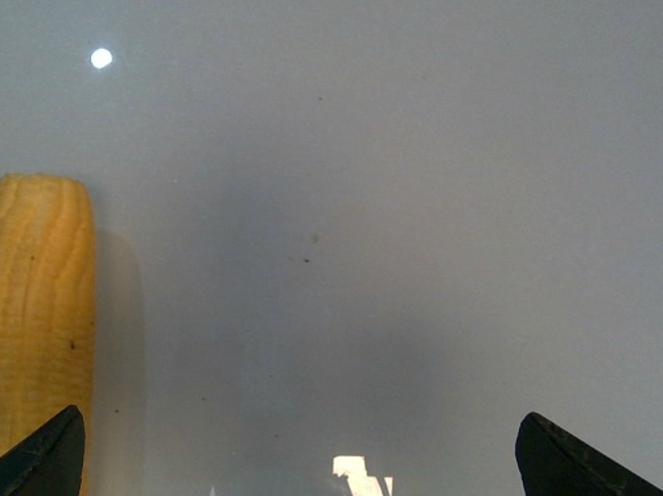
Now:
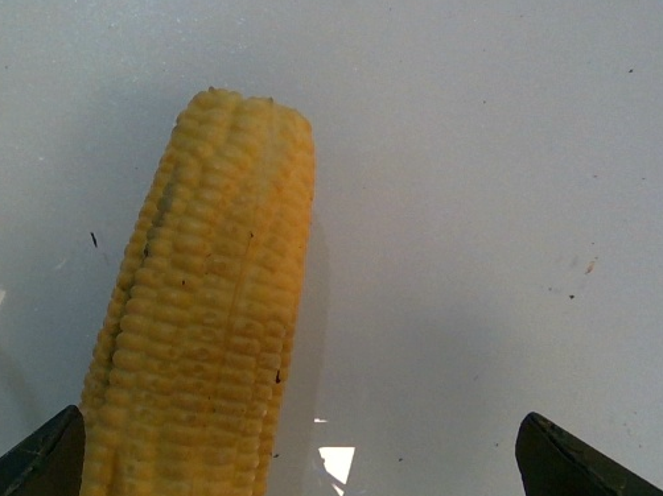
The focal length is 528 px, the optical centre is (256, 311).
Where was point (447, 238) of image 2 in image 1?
[219, 236]
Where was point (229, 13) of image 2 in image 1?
[46, 114]
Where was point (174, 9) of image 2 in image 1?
[9, 119]
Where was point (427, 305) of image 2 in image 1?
[212, 287]
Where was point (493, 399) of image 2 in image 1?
[271, 345]
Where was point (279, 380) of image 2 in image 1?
[73, 349]
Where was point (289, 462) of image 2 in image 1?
[131, 416]
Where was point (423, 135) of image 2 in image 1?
[191, 168]
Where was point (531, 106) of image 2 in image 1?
[267, 131]
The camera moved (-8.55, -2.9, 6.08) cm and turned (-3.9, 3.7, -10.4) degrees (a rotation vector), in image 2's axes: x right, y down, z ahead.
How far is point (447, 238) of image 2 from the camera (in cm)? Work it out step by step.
In image 1: (219, 236)
Lens distortion: small
With the camera's turn undone = (219, 236) rotated by (3.9, -3.7, 10.4) degrees = (202, 190)
Shift in x = 202 - 447 = -245 px
Pixels from centre = 202 - 256 = -54 px
Depth = (focal length * move right - pixels from centre * move ahead) / shift = (528 * (-8.55) - (-54) * 6.08) / (-245) = (-4514.4 - (-328.32)) / (-245) = -4186.08 / (-245) = 17.1 cm
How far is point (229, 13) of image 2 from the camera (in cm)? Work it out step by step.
In image 1: (46, 114)
Lens distortion: small
With the camera's turn undone = (46, 114) rotated by (3.9, -3.7, 10.4) degrees = (43, 26)
Shift in x = 43 - 229 = -186 px
Pixels from centre = 43 - 256 = -213 px
Depth = (focal length * move right - pixels from centre * move ahead) / shift = (528 * (-8.55) - (-213) * 6.08) / (-186) = (-4514.4 - (-1295.04)) / (-186) = -3219.36 / (-186) = 17.3 cm
